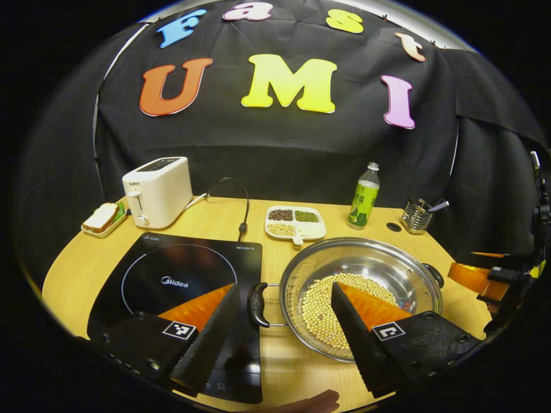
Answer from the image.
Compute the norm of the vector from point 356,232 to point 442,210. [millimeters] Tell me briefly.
Going straight from point 356,232 to point 442,210 covers 699 mm.
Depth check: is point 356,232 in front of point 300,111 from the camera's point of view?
Yes
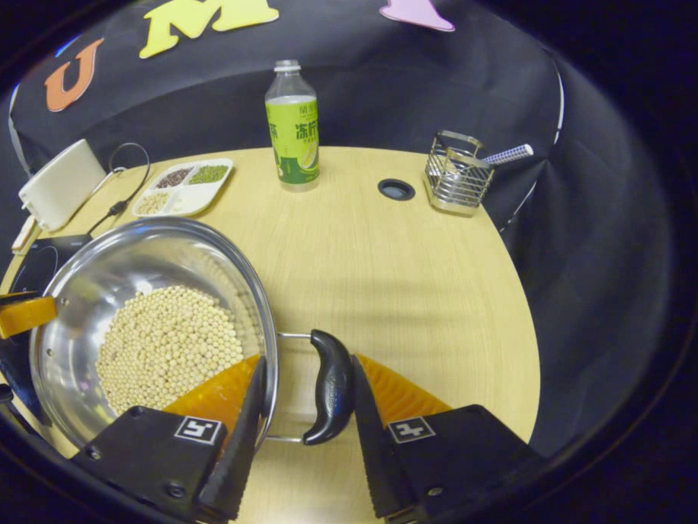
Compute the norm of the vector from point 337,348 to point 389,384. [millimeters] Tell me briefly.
Going straight from point 337,348 to point 389,384 covers 38 mm.
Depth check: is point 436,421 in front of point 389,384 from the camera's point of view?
Yes
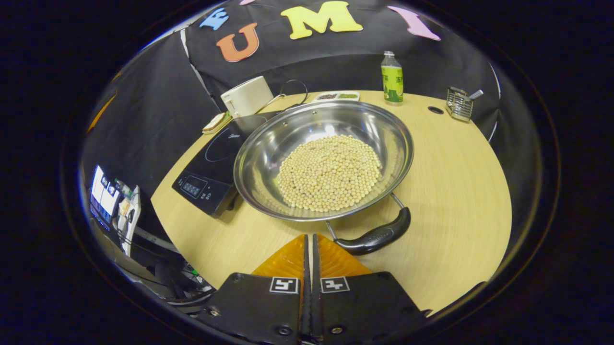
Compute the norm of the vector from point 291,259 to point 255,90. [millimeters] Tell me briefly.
Going straight from point 291,259 to point 255,90 covers 695 mm.
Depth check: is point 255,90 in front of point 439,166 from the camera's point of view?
No
